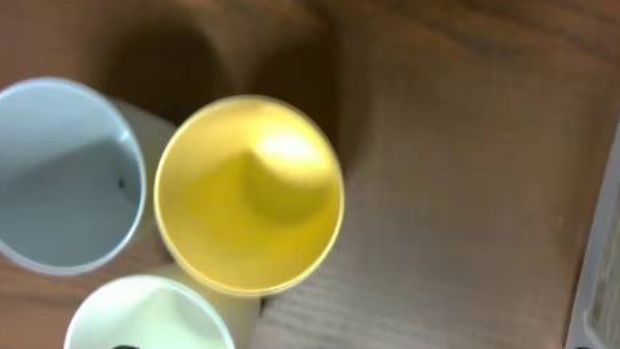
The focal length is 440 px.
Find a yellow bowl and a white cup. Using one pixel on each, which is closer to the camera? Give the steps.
Yellow bowl: pixel (251, 196), depth ~ 25.3 cm
White cup: pixel (64, 146), depth ~ 22.0 cm
Compare the depths: 22.0 < 25.3
Answer: white cup
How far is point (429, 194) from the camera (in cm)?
25.1
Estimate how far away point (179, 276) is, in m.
0.192
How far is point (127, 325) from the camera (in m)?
0.223
